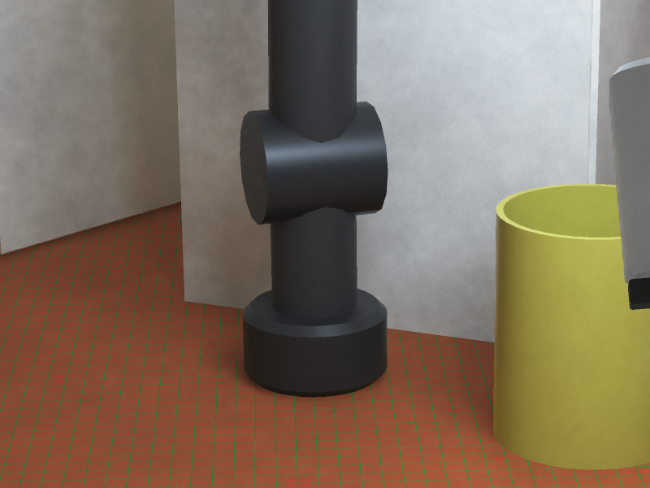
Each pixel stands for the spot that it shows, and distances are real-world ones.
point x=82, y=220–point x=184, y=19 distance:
199 mm
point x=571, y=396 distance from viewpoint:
885 mm
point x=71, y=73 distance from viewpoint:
1189 mm
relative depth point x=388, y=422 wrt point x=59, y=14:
-228 mm
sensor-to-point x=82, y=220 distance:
1217 mm
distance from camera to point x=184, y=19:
1059 mm
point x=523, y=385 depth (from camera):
897 mm
